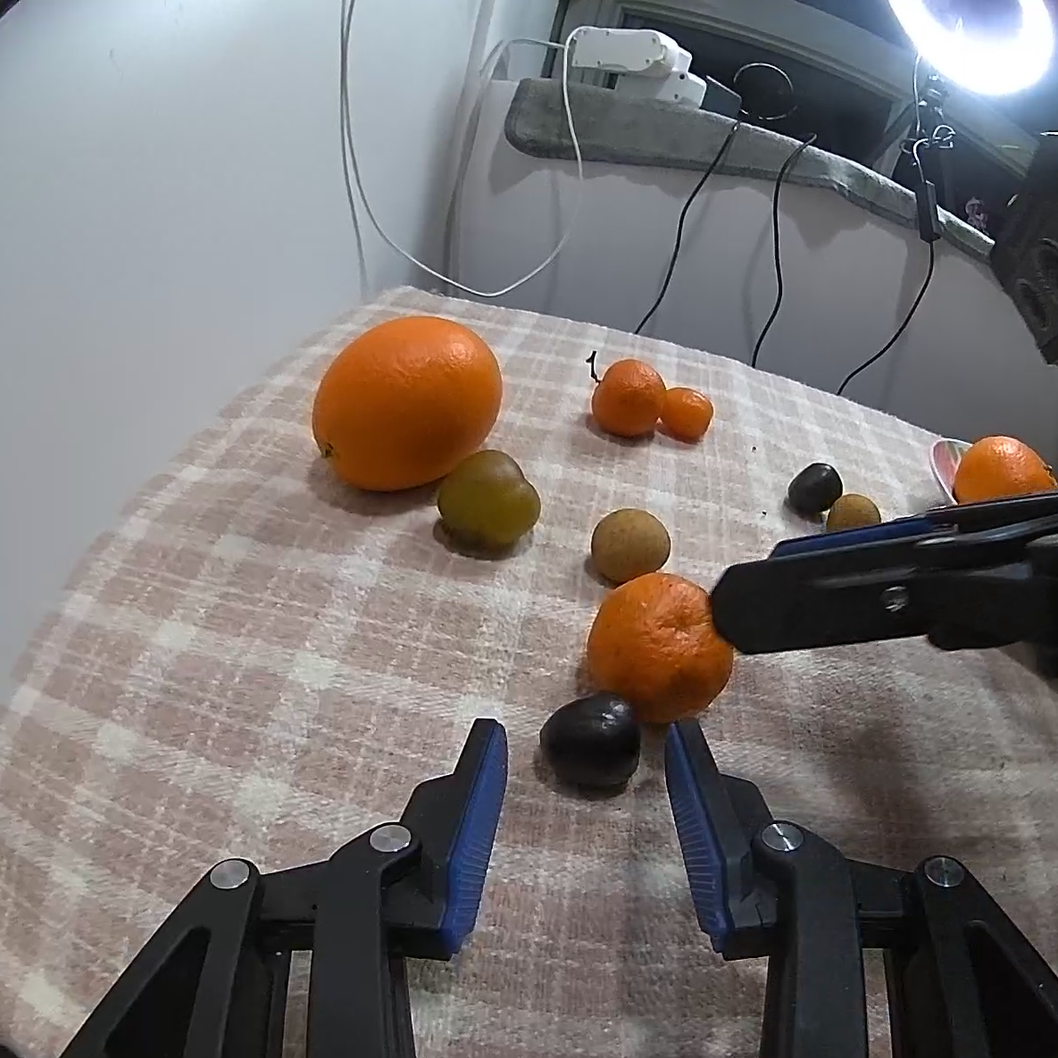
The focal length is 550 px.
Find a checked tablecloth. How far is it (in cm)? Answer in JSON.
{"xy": [241, 644], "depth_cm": 13.5}
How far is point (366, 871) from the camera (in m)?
0.070
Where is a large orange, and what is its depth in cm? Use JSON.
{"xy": [408, 403], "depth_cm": 16.5}
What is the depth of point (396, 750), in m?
0.127
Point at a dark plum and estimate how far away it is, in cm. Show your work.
Pixel: (591, 739)
Edge pixels: (539, 735), (640, 748)
Size in the image = √((640 - 539)² + (748 - 735)²) = 102 px
True size ≈ 2.4 cm
Distance from the camera = focal length · true size / size in the image = 550 · 2.4 / 102 = 12.9 cm
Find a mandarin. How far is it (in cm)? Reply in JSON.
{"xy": [658, 645], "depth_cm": 13.0}
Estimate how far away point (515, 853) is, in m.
0.115
